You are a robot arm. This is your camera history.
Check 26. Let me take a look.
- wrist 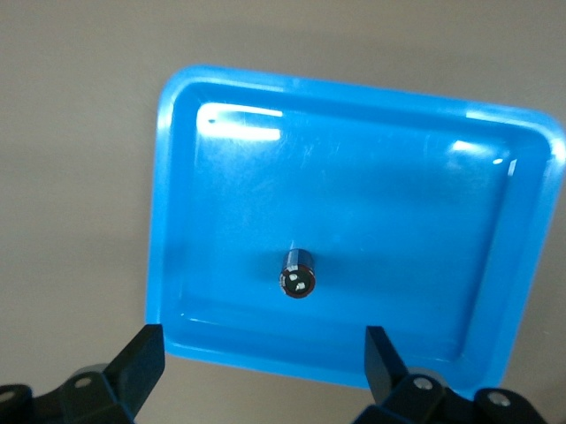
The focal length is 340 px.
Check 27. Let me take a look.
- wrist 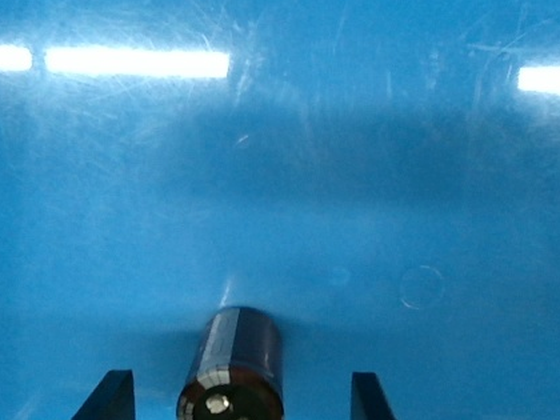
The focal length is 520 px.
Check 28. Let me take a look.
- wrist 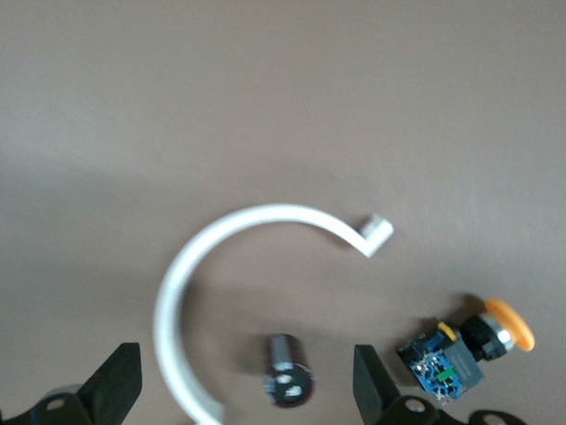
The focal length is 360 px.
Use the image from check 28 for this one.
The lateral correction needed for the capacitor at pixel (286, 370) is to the right.
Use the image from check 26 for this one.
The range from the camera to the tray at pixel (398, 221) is 32.0 cm.
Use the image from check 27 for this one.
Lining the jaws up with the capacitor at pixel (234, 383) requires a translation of 0.0 cm left and 2.0 cm up.
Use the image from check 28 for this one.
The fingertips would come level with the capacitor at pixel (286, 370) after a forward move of 4.1 cm.
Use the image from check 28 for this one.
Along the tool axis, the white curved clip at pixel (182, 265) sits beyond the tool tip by 6.4 cm.
